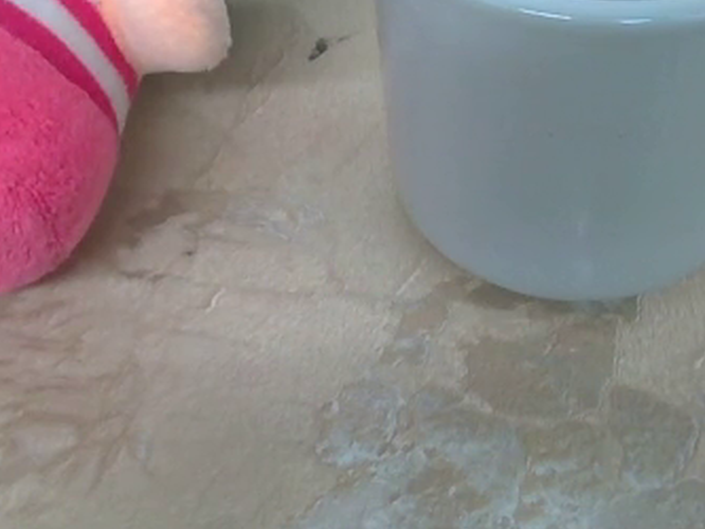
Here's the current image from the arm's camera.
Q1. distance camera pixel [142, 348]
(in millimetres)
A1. around 169 millimetres

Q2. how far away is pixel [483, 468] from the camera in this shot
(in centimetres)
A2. around 14.9 centimetres

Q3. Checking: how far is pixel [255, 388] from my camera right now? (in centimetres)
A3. around 16.2 centimetres

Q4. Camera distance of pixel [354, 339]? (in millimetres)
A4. around 166 millimetres

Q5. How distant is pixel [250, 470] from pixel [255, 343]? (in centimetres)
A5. around 2.7 centimetres

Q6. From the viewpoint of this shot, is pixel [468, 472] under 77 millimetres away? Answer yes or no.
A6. no

